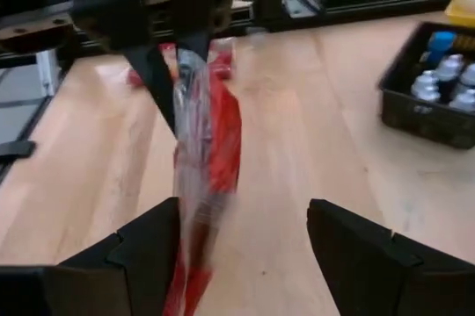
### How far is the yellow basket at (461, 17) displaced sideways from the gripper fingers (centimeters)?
For the yellow basket: 27.8 cm right.

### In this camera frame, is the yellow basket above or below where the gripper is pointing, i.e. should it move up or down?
The answer is up.

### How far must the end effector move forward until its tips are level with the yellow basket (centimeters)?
About 27.4 cm, forward only.

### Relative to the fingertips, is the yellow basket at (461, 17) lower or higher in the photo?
In the photo, the yellow basket at (461, 17) appears higher than the fingertips.

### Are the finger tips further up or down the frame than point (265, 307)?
The finger tips are further up in the frame.

